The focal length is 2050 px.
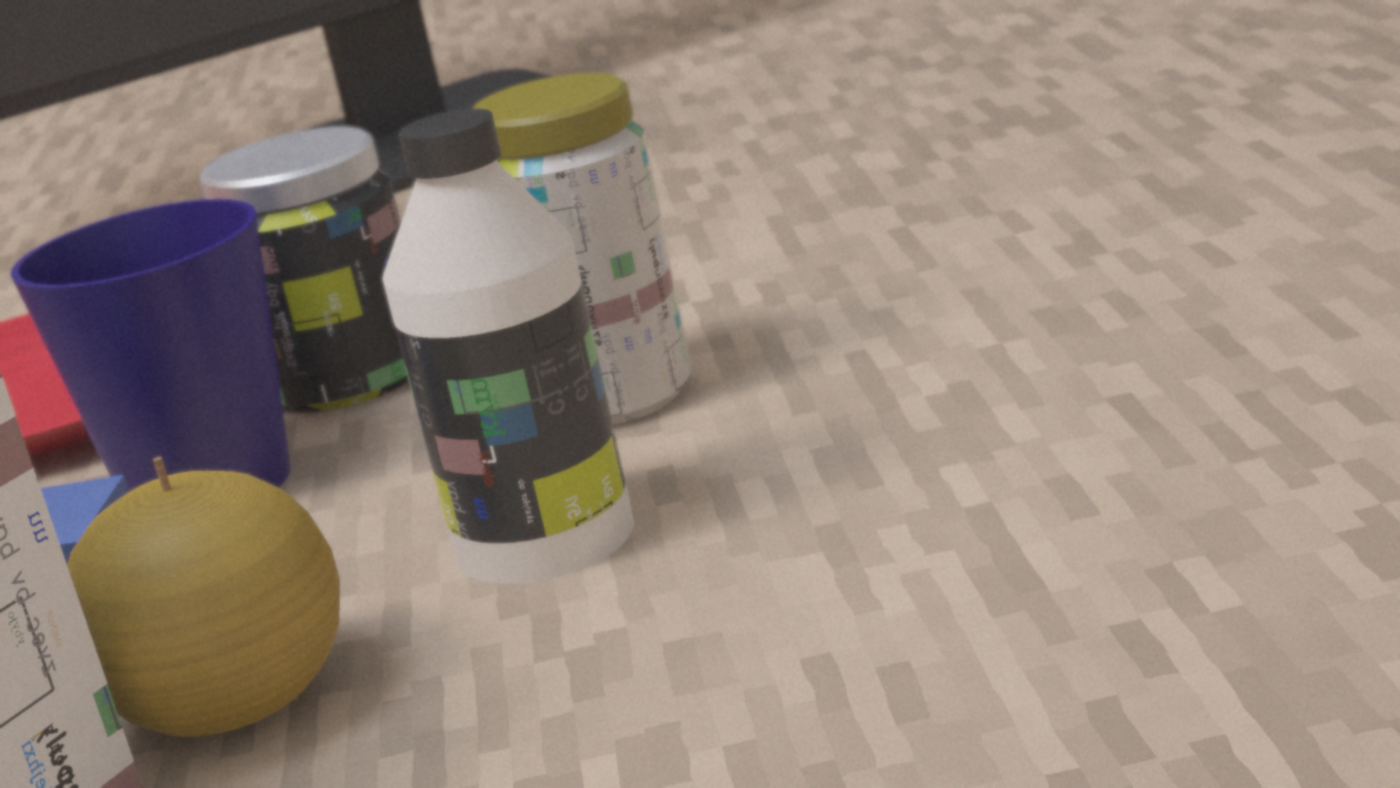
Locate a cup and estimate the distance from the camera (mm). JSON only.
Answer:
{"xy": [164, 338], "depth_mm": 727}

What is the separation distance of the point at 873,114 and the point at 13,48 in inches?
18.08

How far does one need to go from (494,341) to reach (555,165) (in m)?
0.12

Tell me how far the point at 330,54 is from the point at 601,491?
617 mm

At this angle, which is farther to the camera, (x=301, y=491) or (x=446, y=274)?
(x=301, y=491)

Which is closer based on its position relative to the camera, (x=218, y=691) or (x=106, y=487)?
(x=218, y=691)

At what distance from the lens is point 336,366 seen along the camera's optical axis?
32.79 inches

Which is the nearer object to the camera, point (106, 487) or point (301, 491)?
point (106, 487)

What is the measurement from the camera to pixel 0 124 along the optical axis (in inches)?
59.42

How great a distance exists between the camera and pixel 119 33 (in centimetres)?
111.3

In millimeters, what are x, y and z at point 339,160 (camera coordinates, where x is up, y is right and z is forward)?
(93, -144, 815)

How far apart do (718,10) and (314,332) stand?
0.66 meters

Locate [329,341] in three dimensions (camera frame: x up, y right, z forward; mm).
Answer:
(21, -150, 829)

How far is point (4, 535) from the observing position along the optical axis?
53.6cm

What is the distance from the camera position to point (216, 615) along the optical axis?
57.5 cm

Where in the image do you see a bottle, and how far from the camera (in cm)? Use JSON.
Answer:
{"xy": [502, 362], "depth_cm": 63.9}

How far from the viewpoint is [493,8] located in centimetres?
157.0

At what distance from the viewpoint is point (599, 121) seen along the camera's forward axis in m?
0.73

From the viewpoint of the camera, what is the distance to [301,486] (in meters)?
0.78
